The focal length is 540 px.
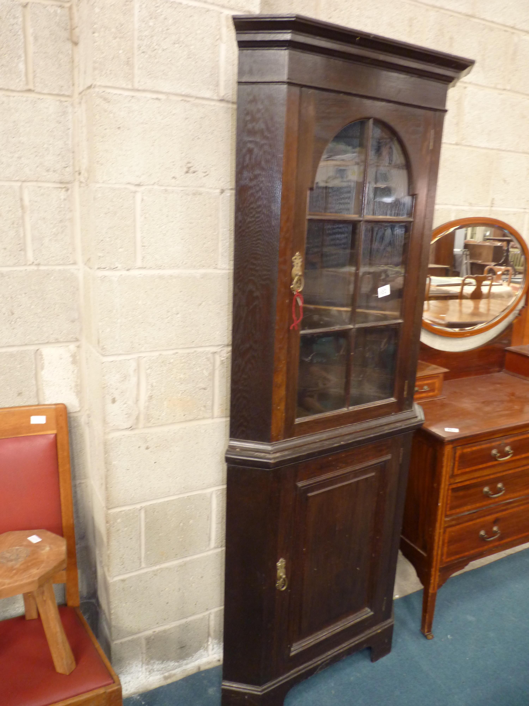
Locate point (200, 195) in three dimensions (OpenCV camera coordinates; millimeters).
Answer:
(-175, -428, 1469)

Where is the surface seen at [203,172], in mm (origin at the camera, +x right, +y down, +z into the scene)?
(-166, -487, 1461)

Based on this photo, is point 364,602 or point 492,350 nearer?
point 364,602

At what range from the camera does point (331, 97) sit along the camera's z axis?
132 cm

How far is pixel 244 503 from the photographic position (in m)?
1.54

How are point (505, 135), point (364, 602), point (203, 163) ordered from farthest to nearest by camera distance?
point (505, 135)
point (364, 602)
point (203, 163)

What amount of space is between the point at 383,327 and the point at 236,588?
893 mm

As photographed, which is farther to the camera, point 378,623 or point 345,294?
point 378,623

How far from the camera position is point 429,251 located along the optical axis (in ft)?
5.36

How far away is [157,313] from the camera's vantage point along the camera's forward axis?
1.49 m

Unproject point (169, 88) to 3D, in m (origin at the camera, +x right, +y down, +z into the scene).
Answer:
(-0.24, -0.67, 1.38)

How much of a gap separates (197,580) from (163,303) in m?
0.93

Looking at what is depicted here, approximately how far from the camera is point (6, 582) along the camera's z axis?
1.22m

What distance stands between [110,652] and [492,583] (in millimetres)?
1644

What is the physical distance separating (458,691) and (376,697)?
29 cm

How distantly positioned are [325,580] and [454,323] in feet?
3.94

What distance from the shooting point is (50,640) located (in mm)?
1332

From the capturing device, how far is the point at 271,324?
139 cm

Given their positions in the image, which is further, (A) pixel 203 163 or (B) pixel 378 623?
(B) pixel 378 623

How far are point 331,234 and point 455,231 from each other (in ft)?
3.16

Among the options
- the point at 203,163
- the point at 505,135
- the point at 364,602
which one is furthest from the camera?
the point at 505,135

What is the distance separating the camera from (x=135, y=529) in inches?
63.7

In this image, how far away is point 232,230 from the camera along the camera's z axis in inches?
61.1
